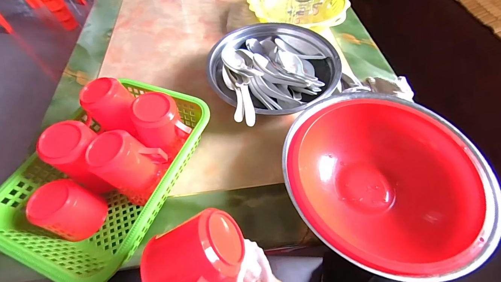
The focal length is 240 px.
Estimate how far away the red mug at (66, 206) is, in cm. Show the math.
Endpoints: (33, 193), (101, 226)
Real size ≈ 10.9 cm
Apparent size = √((101 − 33)² + (226 − 193)²) = 76 px
Depth = focal length × real size / apparent size = 240 × 10.9 / 76 = 34.4 cm
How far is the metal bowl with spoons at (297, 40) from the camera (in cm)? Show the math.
Endpoints: (206, 69), (341, 69)
Real size ≈ 28.4 cm
Apparent size = 341 − 206 = 135 px
Depth = focal length × real size / apparent size = 240 × 28.4 / 135 = 50.5 cm
